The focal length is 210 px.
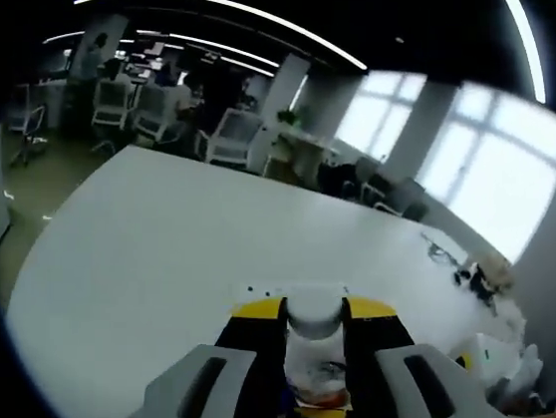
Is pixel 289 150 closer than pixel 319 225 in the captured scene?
No

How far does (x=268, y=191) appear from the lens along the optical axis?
2.602 ft

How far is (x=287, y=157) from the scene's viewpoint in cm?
440.8

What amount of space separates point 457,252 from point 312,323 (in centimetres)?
163.0

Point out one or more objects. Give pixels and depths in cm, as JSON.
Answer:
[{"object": "white cap", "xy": [315, 310], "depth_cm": 10.4}, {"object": "white table", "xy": [165, 251], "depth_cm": 36.5}]

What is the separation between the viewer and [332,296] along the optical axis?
4.32 inches

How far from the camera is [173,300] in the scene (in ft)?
0.938

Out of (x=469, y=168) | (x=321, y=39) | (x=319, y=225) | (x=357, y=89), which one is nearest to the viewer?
(x=319, y=225)

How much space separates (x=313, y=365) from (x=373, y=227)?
2.396ft

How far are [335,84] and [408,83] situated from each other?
7.770 ft

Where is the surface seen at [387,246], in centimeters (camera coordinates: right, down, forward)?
(43.1, 15.3, 75.5)

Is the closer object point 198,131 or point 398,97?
point 198,131

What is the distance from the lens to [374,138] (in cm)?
324.2

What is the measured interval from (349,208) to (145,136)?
221.9 cm

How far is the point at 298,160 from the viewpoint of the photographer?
12.962 feet

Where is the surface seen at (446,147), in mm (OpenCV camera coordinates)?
(2129, -810, 1992)

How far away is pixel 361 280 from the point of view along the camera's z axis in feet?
1.667

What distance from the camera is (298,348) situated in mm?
286
